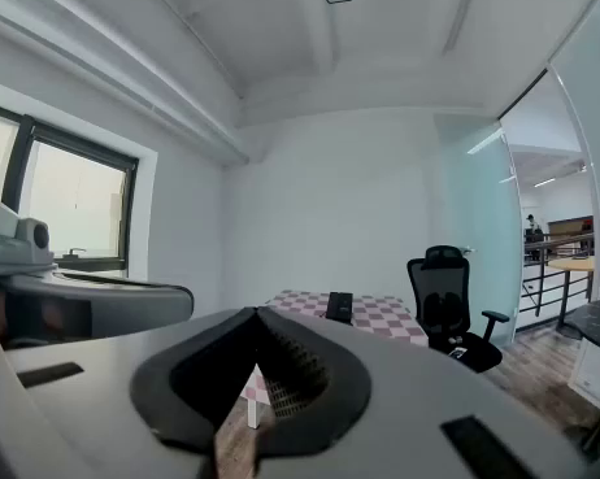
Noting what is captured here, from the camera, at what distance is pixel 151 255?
4.023ft

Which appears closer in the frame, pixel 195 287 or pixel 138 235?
pixel 138 235

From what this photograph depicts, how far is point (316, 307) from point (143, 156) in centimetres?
173.3

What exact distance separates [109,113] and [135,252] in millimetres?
1061

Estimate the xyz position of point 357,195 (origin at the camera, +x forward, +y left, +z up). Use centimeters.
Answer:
(192.9, -58.2, 42.5)

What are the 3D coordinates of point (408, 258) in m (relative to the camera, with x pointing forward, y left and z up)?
(1.853, -1.039, -0.203)

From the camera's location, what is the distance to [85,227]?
0.904m

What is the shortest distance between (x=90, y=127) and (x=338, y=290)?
2434mm

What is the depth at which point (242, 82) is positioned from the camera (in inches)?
86.80

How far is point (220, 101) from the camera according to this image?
1.871 metres

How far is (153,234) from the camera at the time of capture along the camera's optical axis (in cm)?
124.4

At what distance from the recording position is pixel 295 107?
208.8 centimetres

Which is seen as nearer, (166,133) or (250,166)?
(166,133)

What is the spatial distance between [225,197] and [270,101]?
4.653 ft

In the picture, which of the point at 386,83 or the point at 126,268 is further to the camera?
the point at 386,83

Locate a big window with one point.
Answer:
(73, 208)

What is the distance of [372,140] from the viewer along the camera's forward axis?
1.886 metres

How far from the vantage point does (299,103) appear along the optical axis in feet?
6.838
